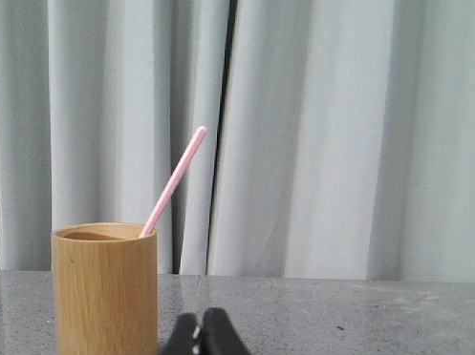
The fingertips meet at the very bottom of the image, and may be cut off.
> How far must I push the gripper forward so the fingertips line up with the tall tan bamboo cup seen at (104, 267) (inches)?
Something like 8.0 inches.
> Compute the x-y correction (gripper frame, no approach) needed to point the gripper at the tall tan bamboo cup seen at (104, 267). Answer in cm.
Shift 7.1 centimeters left and 8.0 centimeters down.
